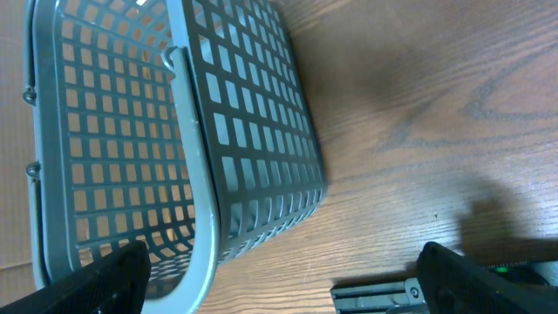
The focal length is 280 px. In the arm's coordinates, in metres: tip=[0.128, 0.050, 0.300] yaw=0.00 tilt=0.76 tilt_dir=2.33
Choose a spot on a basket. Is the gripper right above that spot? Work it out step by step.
Basket: at (218, 146)
Going straight down, the gripper lands at: (415, 200)
Offset right in the image: about -0.081 m
Offset up in the image: about 0.047 m
Image right, in the arm's axes = (cos(yaw), sin(yaw)) = (cos(0.00), sin(0.00)) = (1.000, 0.000)
Image up, in the arm's axes = (-sin(yaw), cos(yaw)) = (0.000, 1.000)
Move = offset right * image right + offset up * image up = -0.081 * (1.000, 0.000) + 0.047 * (0.000, 1.000) = (-0.081, 0.047) m
Goal = tip + move = (0.128, 0.050) + (-0.081, 0.047) = (0.047, 0.097) m
Distance to move = sqrt((-0.081)^2 + 0.047^2) = 0.094 m
Lined up (within 0.02 m)? 0.094 >= 0.02, so no
